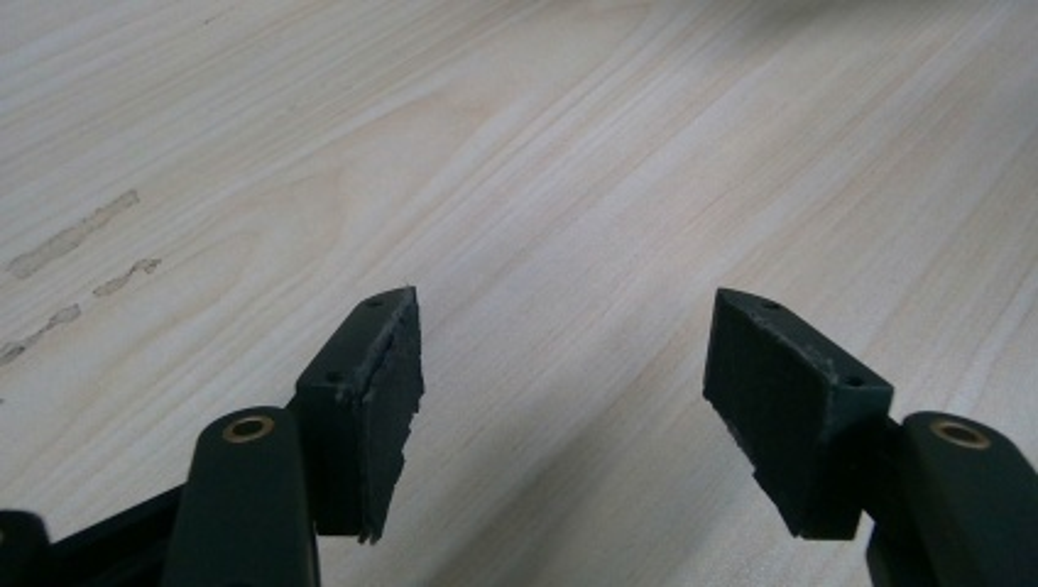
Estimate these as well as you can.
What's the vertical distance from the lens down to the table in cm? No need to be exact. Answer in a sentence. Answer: The camera is at 14 centimeters.
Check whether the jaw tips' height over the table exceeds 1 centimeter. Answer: Yes
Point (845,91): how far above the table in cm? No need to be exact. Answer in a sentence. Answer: It's 0 centimeters up.
